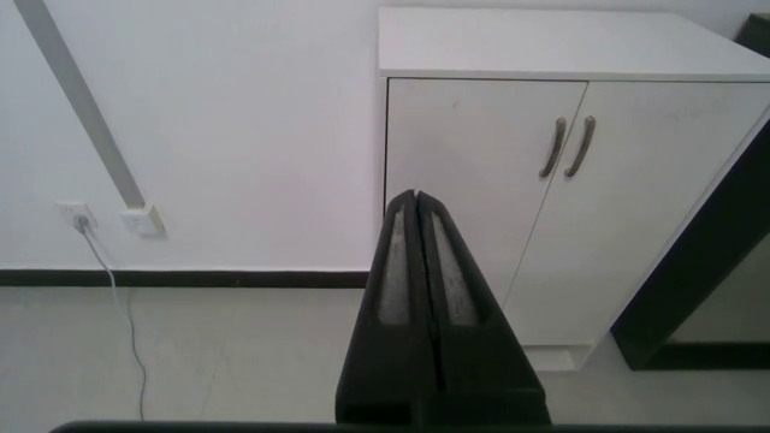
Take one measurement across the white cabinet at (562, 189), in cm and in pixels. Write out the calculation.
Real size ≈ 48.4 cm
Opposite edges: (385, 187), (709, 192)
Size in the image = √((709 - 385)² + (192 - 187)²) = 324 px
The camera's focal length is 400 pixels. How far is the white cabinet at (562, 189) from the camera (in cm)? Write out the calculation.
Distance = focal length · real size / size in the image = 400 · 48.4 / 324 = 59.8 cm
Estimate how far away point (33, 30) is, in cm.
65.3
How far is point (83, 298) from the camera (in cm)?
110.4
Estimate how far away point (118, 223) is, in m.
0.973
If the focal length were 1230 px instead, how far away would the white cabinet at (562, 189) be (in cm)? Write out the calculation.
Distance = focal length · real size / size in the image = 1230 · 48.4 / 324 = 183.7 cm
